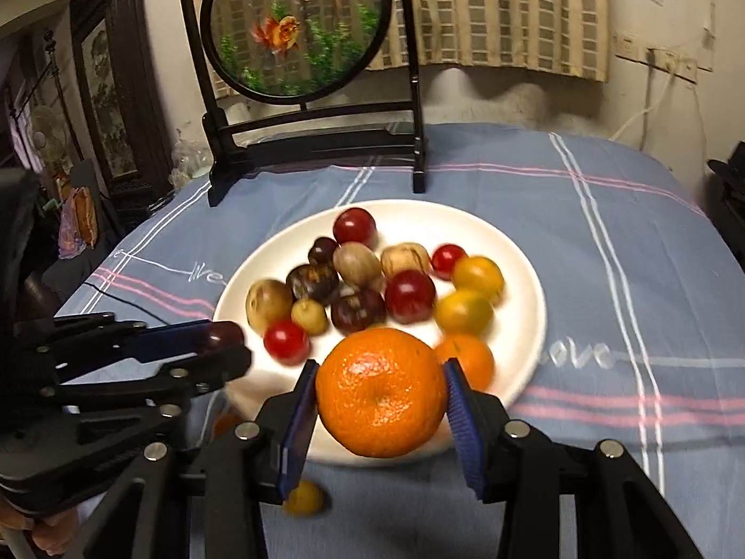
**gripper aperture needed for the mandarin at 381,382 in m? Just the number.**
0.043

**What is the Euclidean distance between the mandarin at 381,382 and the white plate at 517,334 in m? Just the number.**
0.148

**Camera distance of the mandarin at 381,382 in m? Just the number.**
0.100

